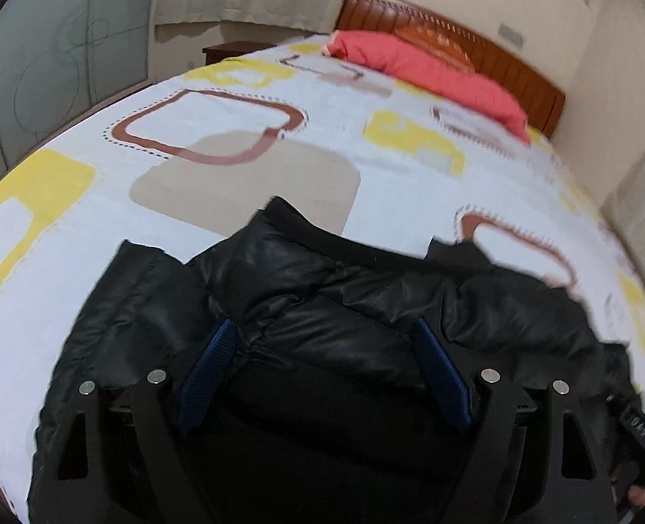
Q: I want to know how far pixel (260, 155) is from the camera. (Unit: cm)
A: Roughly 26.8 cm from the viewpoint.
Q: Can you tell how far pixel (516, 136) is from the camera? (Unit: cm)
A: Roughly 75.2 cm from the viewpoint.
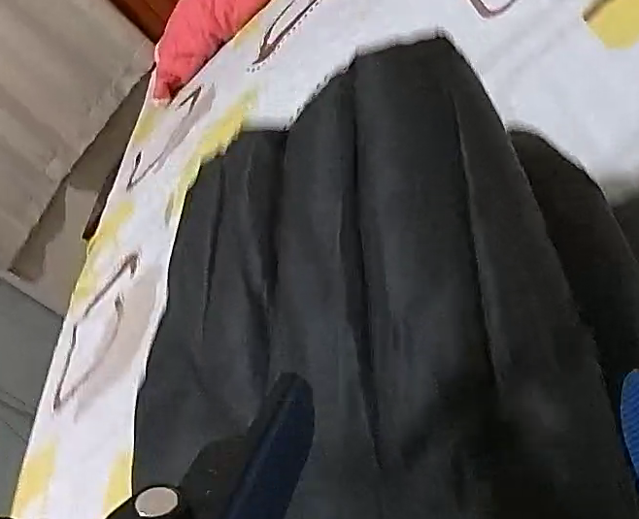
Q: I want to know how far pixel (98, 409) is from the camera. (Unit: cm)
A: Roughly 62.8 cm from the viewpoint.
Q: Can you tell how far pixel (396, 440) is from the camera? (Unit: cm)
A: Roughly 14.6 cm from the viewpoint.
